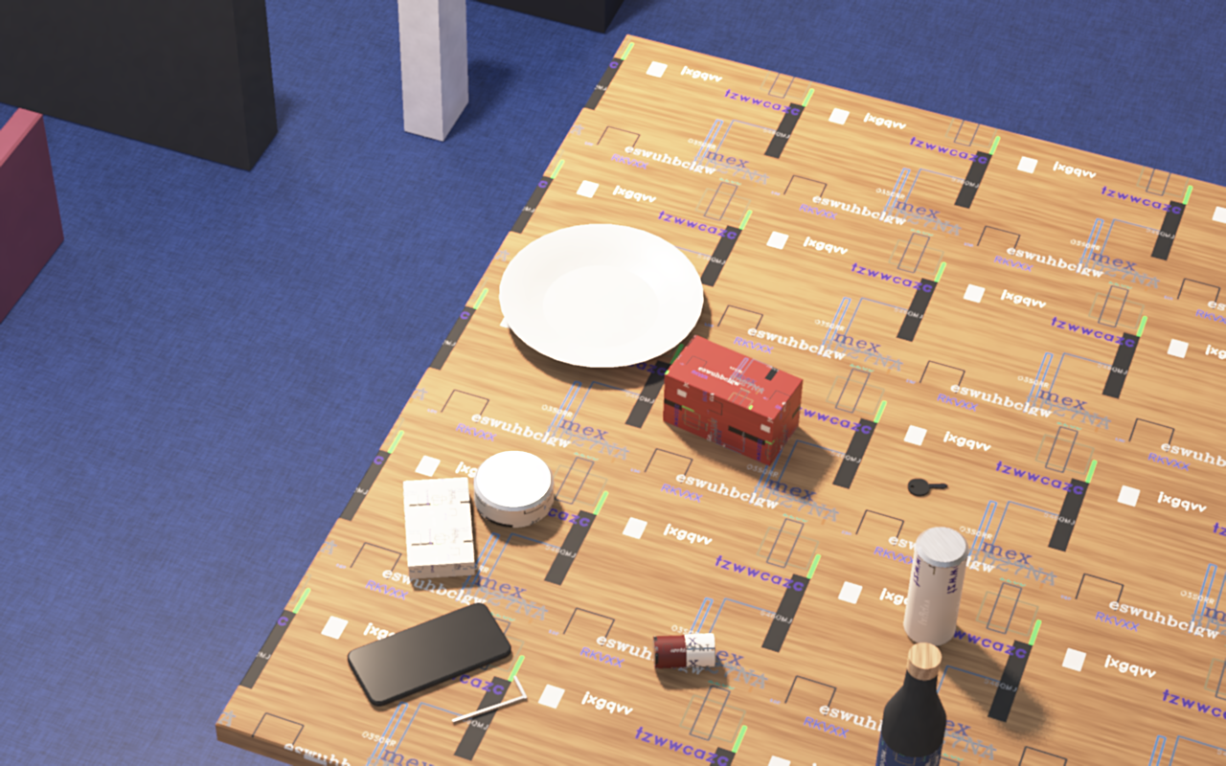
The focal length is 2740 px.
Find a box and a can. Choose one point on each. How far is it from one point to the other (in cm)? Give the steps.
Box: at (732, 399), depth: about 293.3 cm
Can: at (513, 489), depth: about 289.3 cm
Gap in the image plane: about 25.1 cm
Depth gap = 293.3 - 289.3 = 4.0 cm
Straight-line distance = sqrt(gap in the image plane^2 + depth gap^2) = sqrt(25.1^2 + 4.0^2) = 25.4 cm
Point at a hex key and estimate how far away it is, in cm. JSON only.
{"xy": [497, 706], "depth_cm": 273.6}
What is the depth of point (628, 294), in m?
3.143
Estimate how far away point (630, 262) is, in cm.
317.4
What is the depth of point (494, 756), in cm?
269.7
